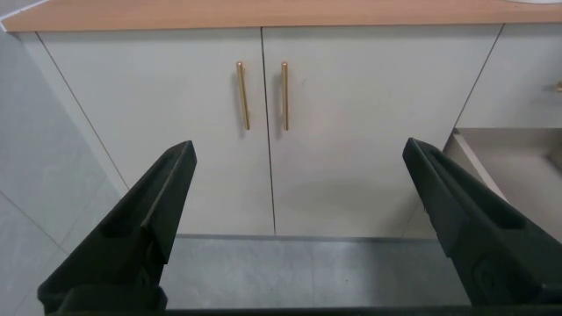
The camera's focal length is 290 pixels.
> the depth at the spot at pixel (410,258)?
approximately 99.5cm
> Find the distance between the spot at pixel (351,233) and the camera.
approximately 93.6cm
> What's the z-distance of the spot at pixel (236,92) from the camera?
approximately 57.5cm
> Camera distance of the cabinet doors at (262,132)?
approximately 64.6cm
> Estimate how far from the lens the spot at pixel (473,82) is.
approximately 54.8cm
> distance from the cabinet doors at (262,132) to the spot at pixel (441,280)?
approximately 79.1cm
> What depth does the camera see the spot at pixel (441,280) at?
approximately 94.2cm
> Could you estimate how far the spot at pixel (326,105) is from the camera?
approximately 59.3cm
